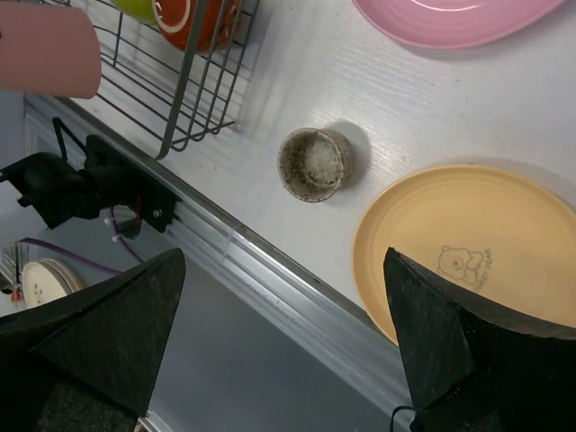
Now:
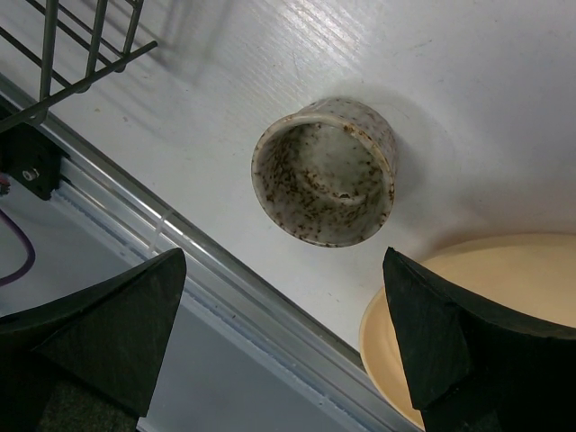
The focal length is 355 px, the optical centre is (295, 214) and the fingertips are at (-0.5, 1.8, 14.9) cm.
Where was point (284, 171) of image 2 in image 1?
[297, 172]
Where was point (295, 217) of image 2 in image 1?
[303, 191]
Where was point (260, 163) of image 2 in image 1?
[282, 161]
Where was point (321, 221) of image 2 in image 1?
[317, 193]
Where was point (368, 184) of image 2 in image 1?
[341, 171]
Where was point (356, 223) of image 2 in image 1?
[332, 191]
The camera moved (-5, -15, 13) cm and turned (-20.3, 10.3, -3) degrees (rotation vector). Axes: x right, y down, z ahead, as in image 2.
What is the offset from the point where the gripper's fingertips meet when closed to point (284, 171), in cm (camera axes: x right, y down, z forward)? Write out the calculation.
In image 1: (297, 172)
Lens distortion: small
Without the rotation = (297, 172) rotated by (20.3, -10.3, 3) degrees = (234, 29)
Shift in y = 29 − 171 = -142 px
Pixels from centre = 29 − 214 = -185 px
Depth = (focal length × move down − pixels from centre × move ahead) / shift = (355 × (-15) − (-185) × 13) / (-142) = (-5325 − (-2405)) / (-142) = -2920 / (-142) = 20.6 cm
Right of the camera = (x − centre x) × depth / focal length = (284 − 295) × 20.6 / 355 = -0.6 cm
Down from the camera = (y − centre y) × depth / focal length = (171 − 214) × 20.6 / 355 = -2.5 cm
Offset = (right, down, depth) − fingertips = (-0.6, -2.5, 20.6) − (-0.5, 1.8, 14.9) = (-0.1, -4.3, 5.7) cm
Between the fingers? no
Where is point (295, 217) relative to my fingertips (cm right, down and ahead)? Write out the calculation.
In image 1: (303, 191)
Lens distortion: small
Without the rotation = (303, 191) rotated by (20.3, -10.3, 3) degrees = (241, 53)
Shift in y = 53 − 217 = -164 px
Pixels from centre = 53 − 214 = -161 px
Depth = (focal length × move down − pixels from centre × move ahead) / shift = (355 × (-15) − (-161) × 13) / (-164) = (-5325 − (-2093)) / (-164) = -3232 / (-164) = 19.7 cm
Right of the camera = (x − centre x) × depth / focal length = (295 − 295) × 19.7 / 355 = 0.0 cm
Down from the camera = (y − centre y) × depth / focal length = (217 − 214) × 19.7 / 355 = 0.2 cm
Offset = (right, down, depth) − fingertips = (0.0, 0.2, 19.7) − (-0.5, 1.8, 14.9) = (0.5, -1.6, 4.8) cm
Between the fingers? no
